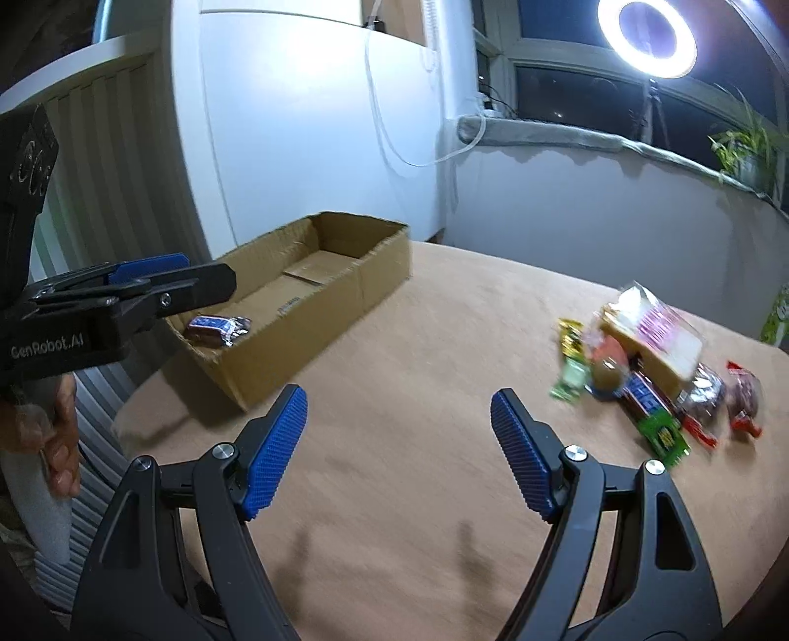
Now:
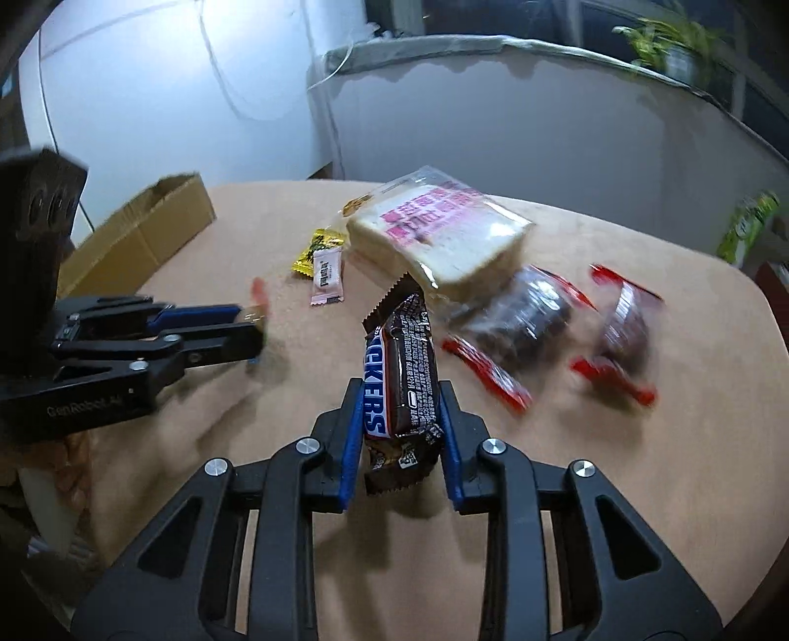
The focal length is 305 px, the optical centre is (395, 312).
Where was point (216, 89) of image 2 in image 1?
[371, 131]
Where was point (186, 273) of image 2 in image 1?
[416, 335]
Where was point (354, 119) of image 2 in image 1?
[475, 191]
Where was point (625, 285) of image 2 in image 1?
[742, 371]
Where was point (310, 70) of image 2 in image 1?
[440, 133]
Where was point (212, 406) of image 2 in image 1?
hidden
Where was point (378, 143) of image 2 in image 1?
[496, 219]
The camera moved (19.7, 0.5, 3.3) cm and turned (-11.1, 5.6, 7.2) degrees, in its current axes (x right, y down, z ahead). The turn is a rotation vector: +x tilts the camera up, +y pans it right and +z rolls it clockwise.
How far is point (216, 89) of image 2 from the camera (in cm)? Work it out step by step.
Same point in image 1: (371, 131)
Lens distortion: too large to triangulate
Depth ≈ 37.8 cm
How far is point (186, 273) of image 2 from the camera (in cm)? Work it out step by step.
Same point in image 1: (416, 335)
Lens distortion: too large to triangulate
Depth ≈ 24.7 cm
